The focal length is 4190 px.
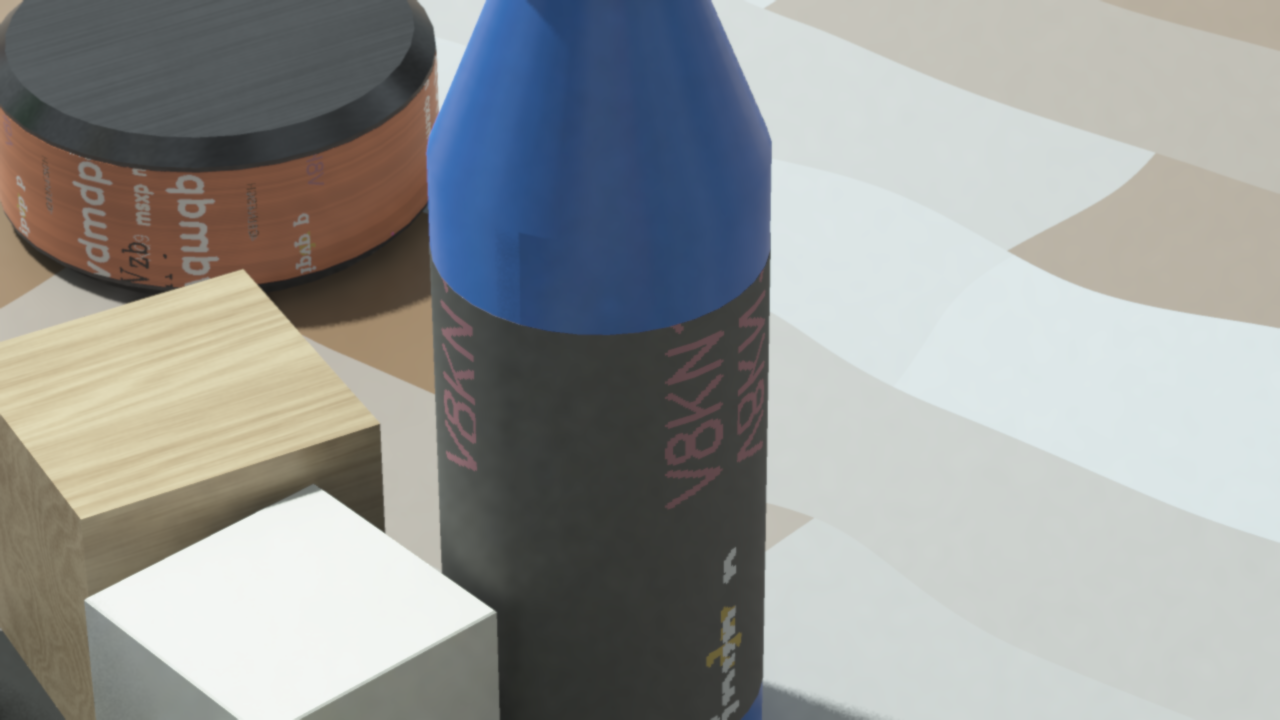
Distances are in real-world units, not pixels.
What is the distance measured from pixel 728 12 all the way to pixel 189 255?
150mm

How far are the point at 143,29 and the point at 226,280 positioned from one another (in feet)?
0.377

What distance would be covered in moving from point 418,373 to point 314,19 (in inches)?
3.11

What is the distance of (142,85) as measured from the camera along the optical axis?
773 millimetres

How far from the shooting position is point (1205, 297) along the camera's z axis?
0.777 m

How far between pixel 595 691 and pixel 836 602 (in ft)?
0.258

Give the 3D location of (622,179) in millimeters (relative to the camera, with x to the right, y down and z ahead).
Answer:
(-2, -25, 586)

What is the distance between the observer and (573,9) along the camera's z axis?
581 millimetres

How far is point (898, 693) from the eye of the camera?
26.83 inches

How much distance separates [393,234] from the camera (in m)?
0.786

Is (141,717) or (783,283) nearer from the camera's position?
(141,717)

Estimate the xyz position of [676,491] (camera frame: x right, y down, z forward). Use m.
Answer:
(0.005, 0.019, 0.616)

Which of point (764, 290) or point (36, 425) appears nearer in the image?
point (764, 290)

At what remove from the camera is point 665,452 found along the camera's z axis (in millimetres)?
611

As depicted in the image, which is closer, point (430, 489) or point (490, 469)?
point (490, 469)

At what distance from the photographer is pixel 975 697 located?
680 millimetres

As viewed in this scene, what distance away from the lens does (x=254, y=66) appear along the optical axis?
2.554ft
